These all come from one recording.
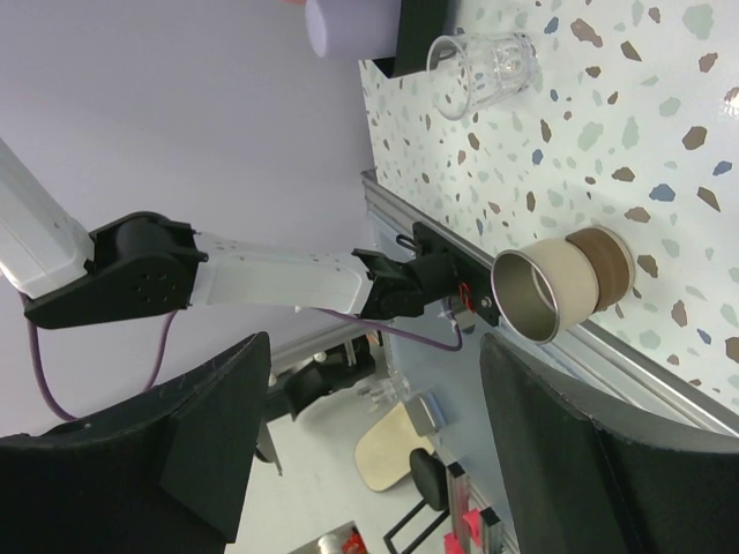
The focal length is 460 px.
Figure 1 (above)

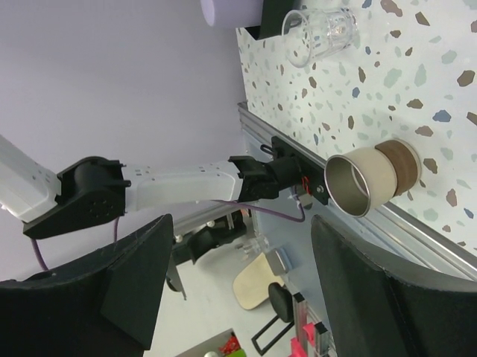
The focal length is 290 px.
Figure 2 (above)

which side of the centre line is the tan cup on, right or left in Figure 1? right
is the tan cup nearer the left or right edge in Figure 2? right
